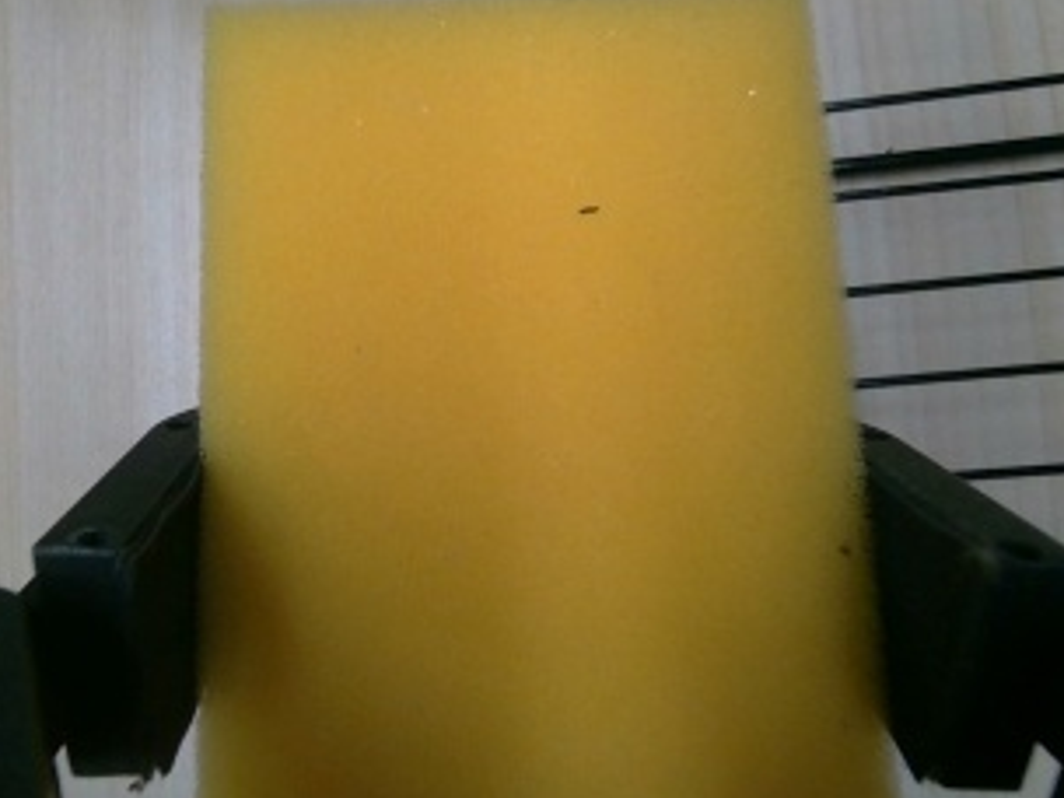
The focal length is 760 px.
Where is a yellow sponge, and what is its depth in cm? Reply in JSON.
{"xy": [537, 596], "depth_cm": 7.5}
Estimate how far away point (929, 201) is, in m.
0.173
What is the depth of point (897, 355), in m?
0.170
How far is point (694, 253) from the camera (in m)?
0.077
